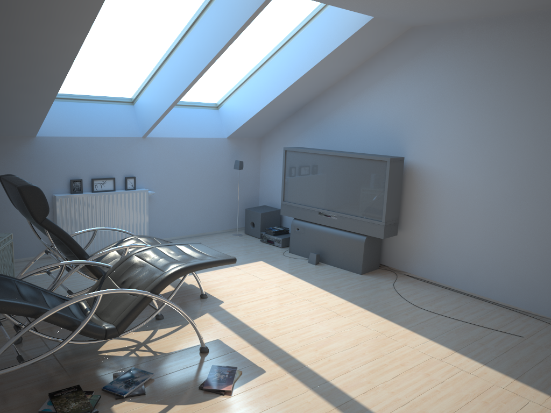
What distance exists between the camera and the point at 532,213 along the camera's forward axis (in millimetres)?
4680

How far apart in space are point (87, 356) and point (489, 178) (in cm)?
416

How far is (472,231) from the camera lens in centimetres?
517

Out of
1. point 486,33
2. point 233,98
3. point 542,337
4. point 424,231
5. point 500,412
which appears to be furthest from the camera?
point 233,98

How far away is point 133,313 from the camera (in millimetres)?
3344

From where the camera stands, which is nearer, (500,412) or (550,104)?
(500,412)

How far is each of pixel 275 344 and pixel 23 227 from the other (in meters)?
3.62

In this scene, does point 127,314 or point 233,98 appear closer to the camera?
point 127,314

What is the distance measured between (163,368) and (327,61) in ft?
13.1

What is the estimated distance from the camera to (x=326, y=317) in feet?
14.9

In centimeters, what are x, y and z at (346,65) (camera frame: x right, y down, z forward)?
(90, -179, 605)

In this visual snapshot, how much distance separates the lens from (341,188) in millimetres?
5962

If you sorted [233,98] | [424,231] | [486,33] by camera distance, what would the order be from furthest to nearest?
[233,98] > [424,231] > [486,33]

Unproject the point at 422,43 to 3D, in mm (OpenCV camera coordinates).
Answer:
(1672, -1862, 5440)

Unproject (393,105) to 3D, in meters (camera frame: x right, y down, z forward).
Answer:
(1.44, -1.23, 5.81)

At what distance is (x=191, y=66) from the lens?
211 inches

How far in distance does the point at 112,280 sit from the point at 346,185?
3.15m

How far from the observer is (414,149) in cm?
563

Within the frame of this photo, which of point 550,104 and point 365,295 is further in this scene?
point 365,295

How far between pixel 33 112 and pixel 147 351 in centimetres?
299

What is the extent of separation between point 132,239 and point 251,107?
2.82 metres

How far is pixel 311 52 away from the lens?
584 centimetres

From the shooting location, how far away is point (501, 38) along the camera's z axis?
187 inches
